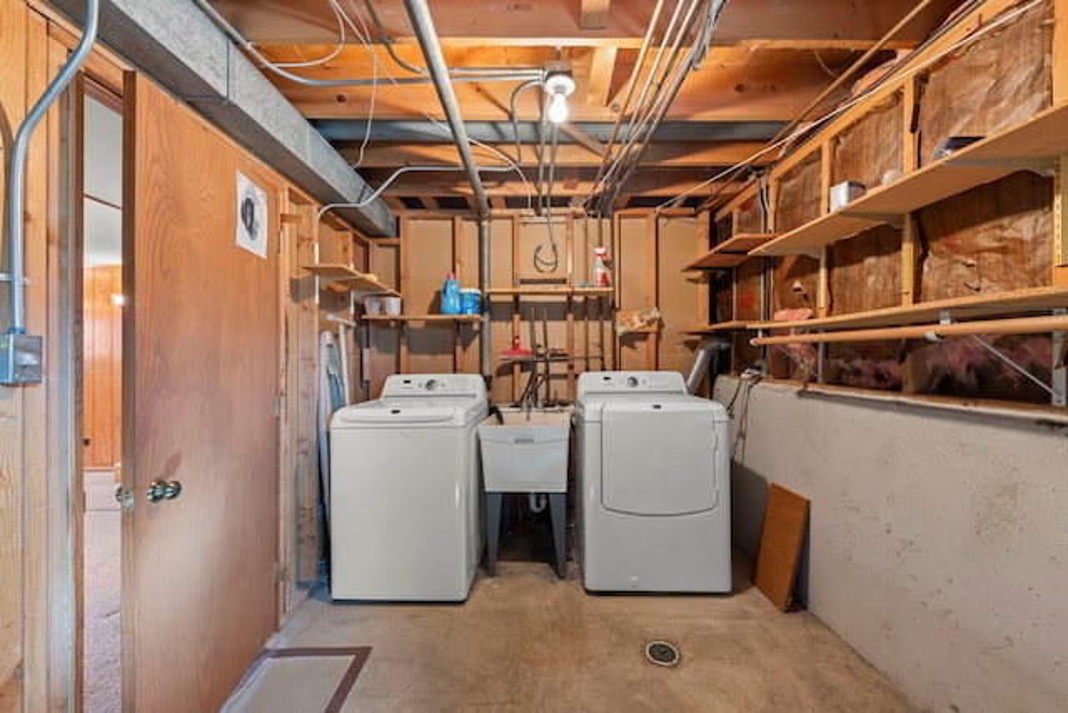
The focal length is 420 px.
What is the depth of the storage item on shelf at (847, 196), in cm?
157.3
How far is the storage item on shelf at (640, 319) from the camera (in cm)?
308.4
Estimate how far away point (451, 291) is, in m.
2.949
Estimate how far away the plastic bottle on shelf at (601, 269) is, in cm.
301.6
